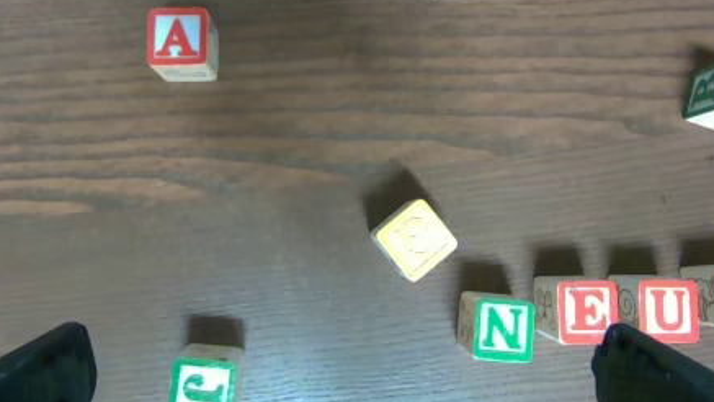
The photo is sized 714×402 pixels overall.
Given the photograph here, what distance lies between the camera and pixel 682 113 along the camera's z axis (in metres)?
0.31

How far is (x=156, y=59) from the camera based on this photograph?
0.26 metres

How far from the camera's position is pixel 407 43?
0.980ft

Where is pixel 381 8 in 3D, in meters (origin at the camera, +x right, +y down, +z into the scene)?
(0.014, -0.110, 0.298)

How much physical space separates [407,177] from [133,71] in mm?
163

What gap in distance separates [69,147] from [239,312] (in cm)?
12.8

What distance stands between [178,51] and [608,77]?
240mm

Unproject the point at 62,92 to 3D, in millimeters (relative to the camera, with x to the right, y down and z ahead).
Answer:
(-162, -59, 281)

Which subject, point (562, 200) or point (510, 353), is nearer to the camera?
point (510, 353)

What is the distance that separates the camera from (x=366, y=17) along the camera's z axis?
29.7cm

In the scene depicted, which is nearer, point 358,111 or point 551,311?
point 551,311

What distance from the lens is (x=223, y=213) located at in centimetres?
28.6

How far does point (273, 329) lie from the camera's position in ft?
0.94

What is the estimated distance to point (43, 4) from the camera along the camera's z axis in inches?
11.12

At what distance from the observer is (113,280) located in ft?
0.92

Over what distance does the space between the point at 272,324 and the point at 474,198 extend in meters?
0.13

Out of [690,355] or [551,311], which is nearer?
[551,311]

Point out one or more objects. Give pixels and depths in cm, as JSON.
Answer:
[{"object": "green cube", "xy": [203, 388], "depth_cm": 25.2}, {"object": "yellow cube", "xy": [414, 239], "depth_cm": 26.3}]
